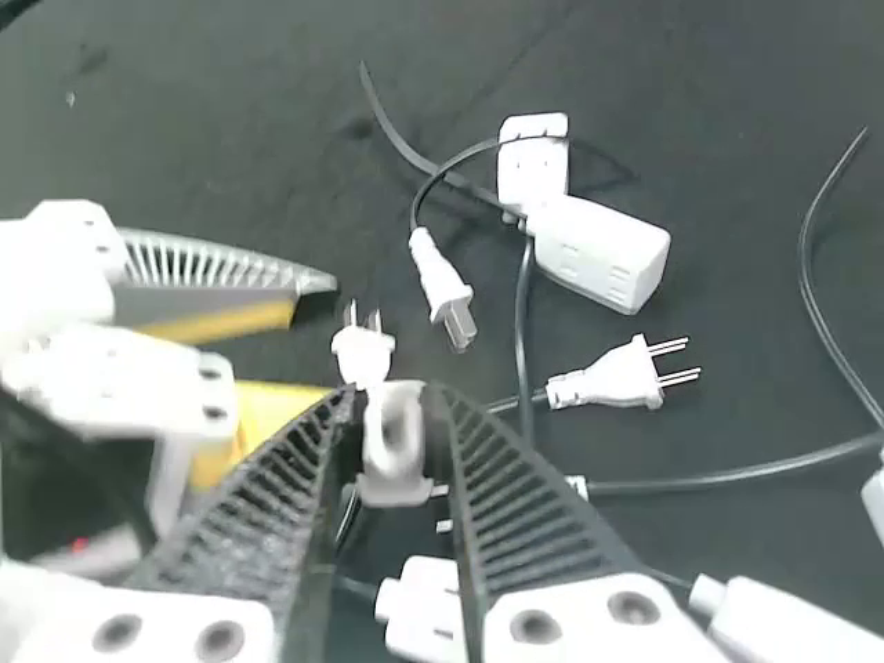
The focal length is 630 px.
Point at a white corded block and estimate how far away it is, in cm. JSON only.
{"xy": [605, 254], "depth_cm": 23.7}
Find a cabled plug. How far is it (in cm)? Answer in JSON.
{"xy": [363, 348], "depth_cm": 24.7}
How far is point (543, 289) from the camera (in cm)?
26.4
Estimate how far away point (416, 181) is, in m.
0.315
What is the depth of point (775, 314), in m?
0.235
